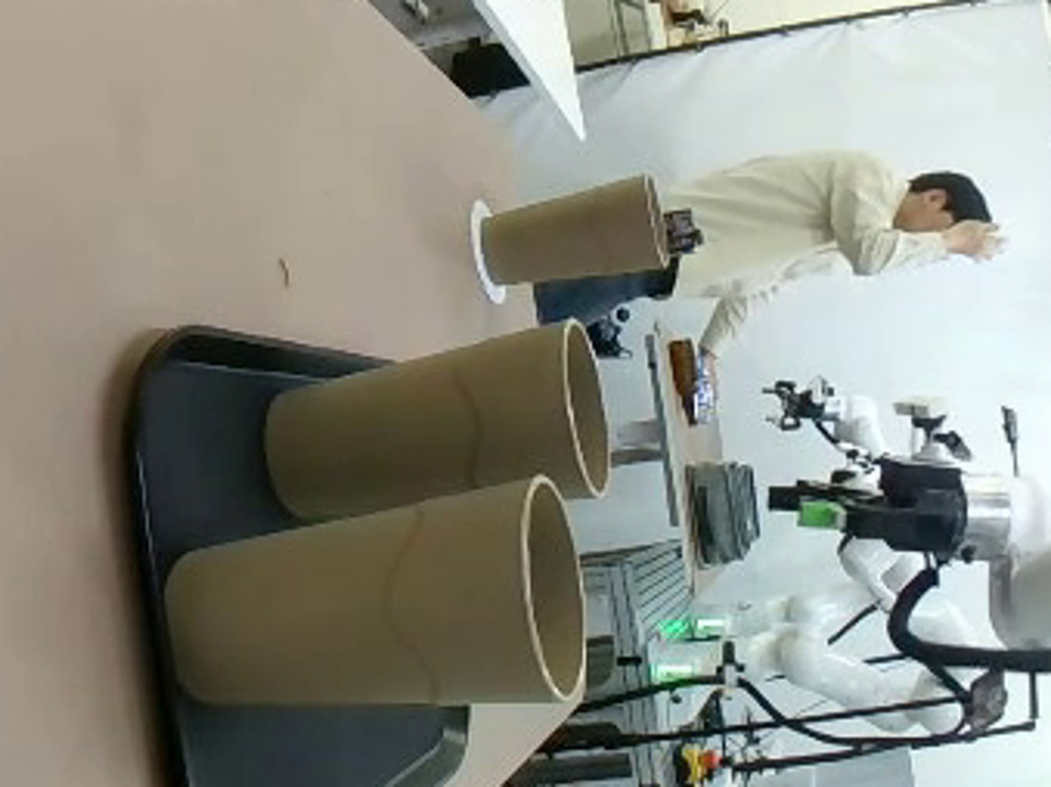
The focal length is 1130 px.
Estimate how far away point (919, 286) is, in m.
3.430
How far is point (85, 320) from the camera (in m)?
0.412
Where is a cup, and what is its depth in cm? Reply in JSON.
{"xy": [441, 599], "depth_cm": 38.4}
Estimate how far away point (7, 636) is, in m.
0.346
